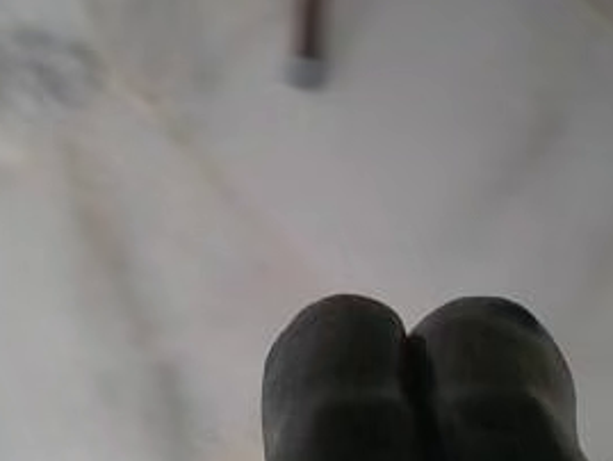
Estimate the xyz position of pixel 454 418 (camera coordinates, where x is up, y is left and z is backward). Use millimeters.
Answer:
(-15, -12, -72)

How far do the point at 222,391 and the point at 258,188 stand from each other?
0.499 ft

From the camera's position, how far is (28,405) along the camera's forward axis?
0.714m

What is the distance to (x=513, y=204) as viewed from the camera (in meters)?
0.649

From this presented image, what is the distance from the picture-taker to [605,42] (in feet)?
2.167

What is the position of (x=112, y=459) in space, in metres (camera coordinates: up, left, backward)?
(-0.172, 0.145, -0.687)

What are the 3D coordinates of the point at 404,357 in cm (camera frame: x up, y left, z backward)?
(-1.2, -0.9, -8.5)

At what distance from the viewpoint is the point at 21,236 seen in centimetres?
74.3

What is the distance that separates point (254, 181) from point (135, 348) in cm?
15.4

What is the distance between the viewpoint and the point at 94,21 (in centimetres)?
75.9

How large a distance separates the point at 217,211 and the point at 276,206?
1.81 inches

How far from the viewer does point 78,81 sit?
75.2cm

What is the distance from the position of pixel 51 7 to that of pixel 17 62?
2.07 inches

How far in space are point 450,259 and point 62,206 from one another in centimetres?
30.6

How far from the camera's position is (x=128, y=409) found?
691 mm

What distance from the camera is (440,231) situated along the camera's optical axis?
2.157 feet

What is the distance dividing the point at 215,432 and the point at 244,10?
319 millimetres

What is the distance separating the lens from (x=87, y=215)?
2.388 ft
